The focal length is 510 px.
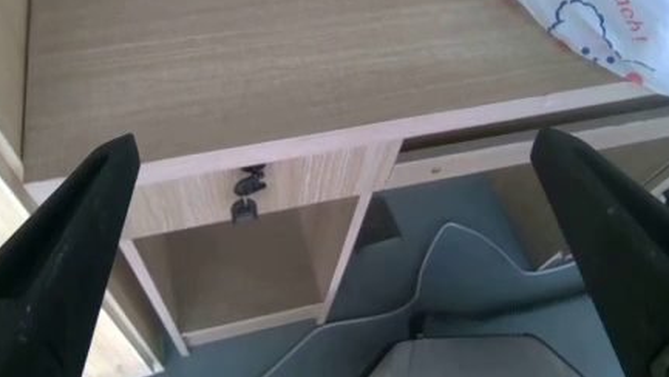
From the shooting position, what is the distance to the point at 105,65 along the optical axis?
0.421 m

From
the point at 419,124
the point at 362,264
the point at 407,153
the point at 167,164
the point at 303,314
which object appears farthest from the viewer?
the point at 362,264

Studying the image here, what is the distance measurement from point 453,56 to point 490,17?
7.5cm

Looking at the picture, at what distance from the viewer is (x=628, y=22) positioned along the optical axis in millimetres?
474

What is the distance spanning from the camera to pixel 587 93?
0.501m

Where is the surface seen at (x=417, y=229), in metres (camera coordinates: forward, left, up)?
(1.227, -0.193, -0.096)

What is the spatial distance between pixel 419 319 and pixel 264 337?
0.328 meters

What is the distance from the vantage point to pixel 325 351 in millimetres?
1031

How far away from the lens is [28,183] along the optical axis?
0.357 metres

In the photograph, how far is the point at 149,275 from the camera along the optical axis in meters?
0.603

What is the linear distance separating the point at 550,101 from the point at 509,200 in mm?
847

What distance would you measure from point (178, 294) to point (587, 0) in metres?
0.749

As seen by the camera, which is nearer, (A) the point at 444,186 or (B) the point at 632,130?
(B) the point at 632,130

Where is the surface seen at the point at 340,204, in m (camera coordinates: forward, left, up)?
(0.693, -0.006, -0.022)

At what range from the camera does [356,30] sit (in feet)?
1.615

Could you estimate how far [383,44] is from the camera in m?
0.486

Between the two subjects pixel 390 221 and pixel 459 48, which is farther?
pixel 390 221

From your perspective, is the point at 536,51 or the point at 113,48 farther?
the point at 536,51

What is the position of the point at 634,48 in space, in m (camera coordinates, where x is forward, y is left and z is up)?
(0.488, -0.275, 0.130)

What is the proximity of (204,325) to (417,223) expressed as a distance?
57.9 centimetres

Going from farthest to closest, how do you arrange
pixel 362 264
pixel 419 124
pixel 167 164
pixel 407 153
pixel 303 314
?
pixel 362 264 → pixel 303 314 → pixel 407 153 → pixel 419 124 → pixel 167 164

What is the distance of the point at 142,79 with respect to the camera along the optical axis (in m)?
0.420

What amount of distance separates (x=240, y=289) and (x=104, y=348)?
0.881 ft
